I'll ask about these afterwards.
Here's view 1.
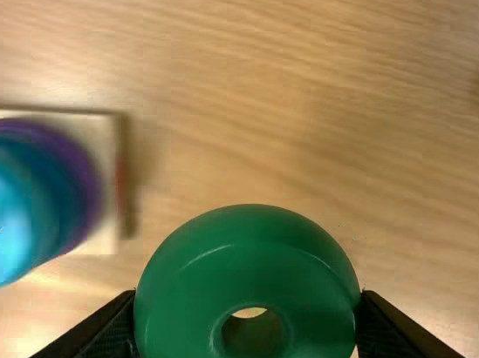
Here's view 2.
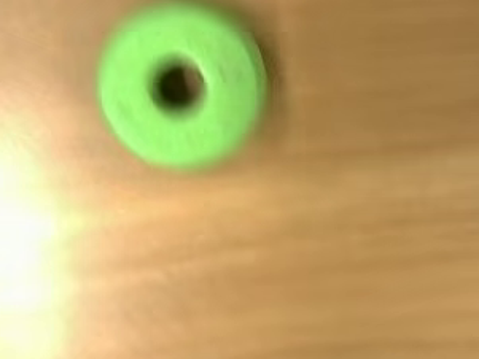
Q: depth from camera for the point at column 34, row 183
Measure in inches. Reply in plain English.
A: I'd estimate 8.5 inches.
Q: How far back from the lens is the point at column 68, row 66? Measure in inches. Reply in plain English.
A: Roughly 8.1 inches from the viewpoint.
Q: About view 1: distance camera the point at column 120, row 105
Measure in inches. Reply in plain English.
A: I'd say 7.9 inches.
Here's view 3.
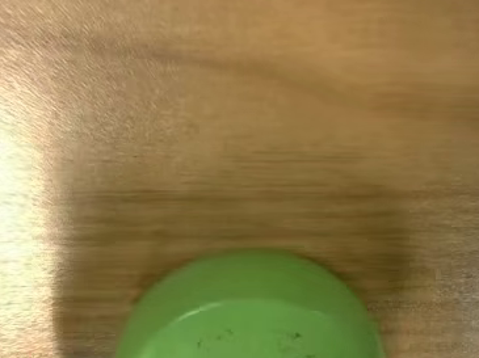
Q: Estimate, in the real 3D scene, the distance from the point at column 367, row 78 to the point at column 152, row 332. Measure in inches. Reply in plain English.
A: Best guess: 2.4 inches.
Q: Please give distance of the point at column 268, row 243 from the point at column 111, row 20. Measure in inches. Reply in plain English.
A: Straight line: 2.0 inches.
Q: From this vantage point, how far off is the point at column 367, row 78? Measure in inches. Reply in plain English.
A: Somewhere near 3.8 inches.
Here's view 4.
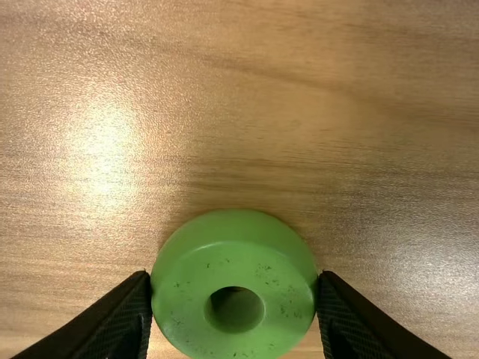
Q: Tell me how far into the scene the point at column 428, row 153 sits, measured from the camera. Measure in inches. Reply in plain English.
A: Roughly 3.5 inches.
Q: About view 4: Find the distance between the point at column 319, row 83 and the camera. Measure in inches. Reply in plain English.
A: I'd say 3.2 inches.
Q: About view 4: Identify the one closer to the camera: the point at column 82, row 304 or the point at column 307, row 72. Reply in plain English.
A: The point at column 307, row 72 is nearer the lens.
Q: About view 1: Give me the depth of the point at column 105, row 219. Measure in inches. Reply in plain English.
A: Somewhere near 7.8 inches.
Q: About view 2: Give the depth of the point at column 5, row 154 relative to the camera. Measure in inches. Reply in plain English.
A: I'd say 8.4 inches.
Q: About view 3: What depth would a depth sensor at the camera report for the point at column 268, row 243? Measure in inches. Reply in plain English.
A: About 4.1 inches from the camera.
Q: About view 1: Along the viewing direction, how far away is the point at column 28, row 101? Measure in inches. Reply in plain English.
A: That's 7.8 inches.
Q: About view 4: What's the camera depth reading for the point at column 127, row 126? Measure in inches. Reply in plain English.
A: It's about 3.4 inches away.
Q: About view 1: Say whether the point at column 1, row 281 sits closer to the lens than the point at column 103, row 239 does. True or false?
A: true
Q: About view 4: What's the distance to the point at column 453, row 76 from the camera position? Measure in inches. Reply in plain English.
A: Estimated at 3.2 inches.
